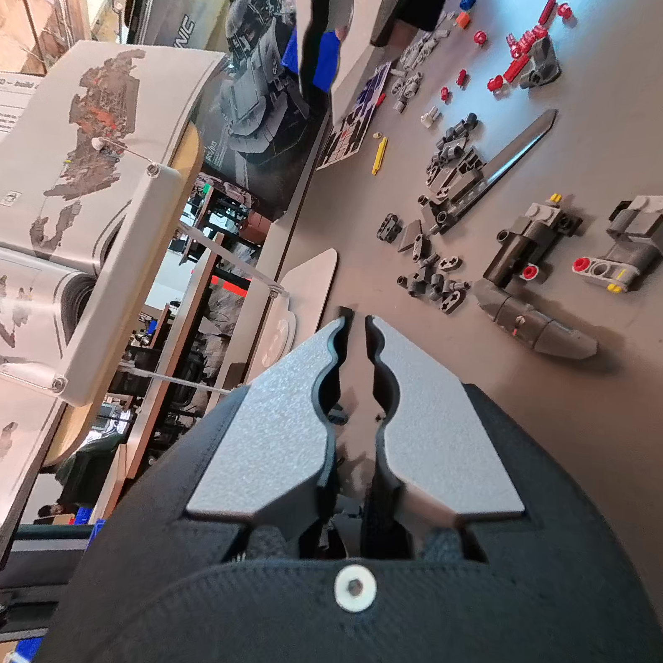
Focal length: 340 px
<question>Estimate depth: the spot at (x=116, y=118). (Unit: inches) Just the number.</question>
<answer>14.1</answer>
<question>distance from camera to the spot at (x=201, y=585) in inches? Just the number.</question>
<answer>1.9</answer>
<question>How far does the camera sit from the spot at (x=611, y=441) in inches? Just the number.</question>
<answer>4.2</answer>
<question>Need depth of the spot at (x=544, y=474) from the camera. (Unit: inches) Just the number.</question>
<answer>2.5</answer>
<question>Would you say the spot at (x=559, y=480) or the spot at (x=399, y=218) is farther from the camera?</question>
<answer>spot at (x=399, y=218)</answer>
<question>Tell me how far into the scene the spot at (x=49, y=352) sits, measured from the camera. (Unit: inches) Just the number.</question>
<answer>11.4</answer>
